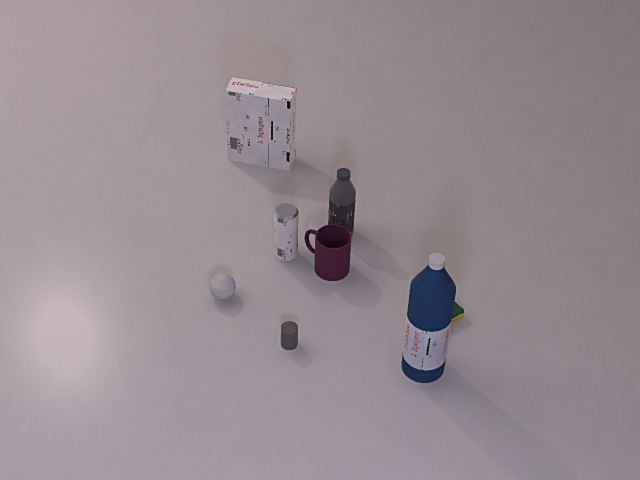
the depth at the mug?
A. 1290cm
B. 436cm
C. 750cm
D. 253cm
D. 253cm
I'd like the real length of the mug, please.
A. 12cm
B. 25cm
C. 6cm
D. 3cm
A. 12cm
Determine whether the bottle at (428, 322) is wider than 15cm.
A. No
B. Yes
A. No
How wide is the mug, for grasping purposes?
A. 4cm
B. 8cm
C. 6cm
B. 8cm
